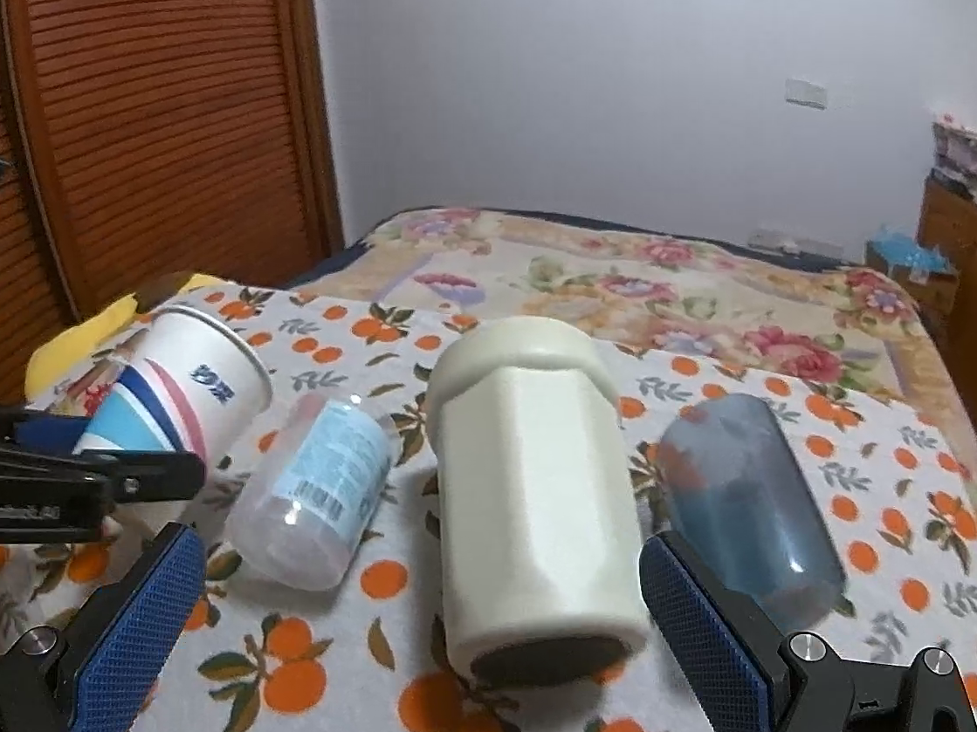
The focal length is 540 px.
[request] From the camera's view, the space between the blue tumbler and the cream mug lies on which side of the cream mug, right or left?
A) right B) left
[reply] A
[request] Dragging a cursor across the photo from the right edge to the left edge, which would it pass first, the blue tumbler or the cream mug?
A) the cream mug B) the blue tumbler
[reply] B
